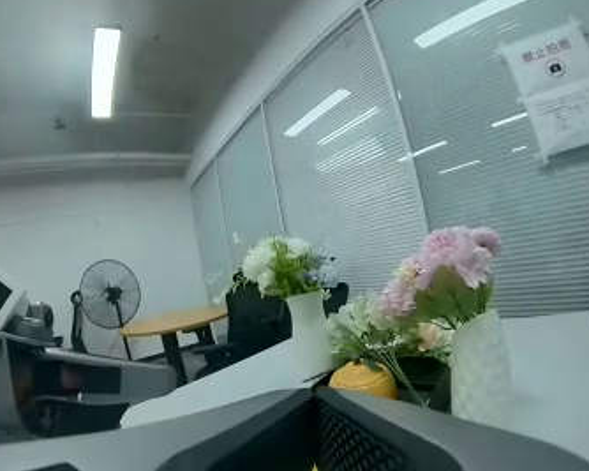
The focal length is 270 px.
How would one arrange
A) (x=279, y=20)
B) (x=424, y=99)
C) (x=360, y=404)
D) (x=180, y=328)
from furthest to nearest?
(x=279, y=20) → (x=180, y=328) → (x=424, y=99) → (x=360, y=404)

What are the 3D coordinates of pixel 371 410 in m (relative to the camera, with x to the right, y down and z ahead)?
(0.025, 0.059, 0.076)

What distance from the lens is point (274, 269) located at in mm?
465

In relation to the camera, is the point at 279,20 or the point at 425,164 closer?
the point at 425,164

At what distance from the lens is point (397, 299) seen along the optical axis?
10.62 inches

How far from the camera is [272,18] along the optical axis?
2.080 m

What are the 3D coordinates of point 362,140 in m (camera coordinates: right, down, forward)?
(0.369, -0.532, 1.412)

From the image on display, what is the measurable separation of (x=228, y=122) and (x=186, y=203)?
5.697ft

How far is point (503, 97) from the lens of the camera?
0.814 meters

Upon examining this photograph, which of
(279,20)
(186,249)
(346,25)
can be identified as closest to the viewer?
(346,25)

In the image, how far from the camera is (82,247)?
3.069 metres

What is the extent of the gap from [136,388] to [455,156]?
125.1cm

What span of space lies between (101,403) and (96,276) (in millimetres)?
3618

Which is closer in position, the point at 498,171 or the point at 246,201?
the point at 498,171

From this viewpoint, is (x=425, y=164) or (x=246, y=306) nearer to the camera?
(x=425, y=164)

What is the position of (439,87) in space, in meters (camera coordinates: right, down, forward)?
(0.635, -0.677, 1.022)

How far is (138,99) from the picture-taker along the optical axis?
316.2cm

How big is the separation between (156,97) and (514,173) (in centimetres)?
405.3

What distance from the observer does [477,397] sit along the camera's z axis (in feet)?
0.711

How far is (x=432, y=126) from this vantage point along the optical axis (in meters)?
1.076

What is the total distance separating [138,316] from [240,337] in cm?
216.6

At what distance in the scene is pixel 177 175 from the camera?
4.033 meters

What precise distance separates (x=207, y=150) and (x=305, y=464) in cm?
358.4
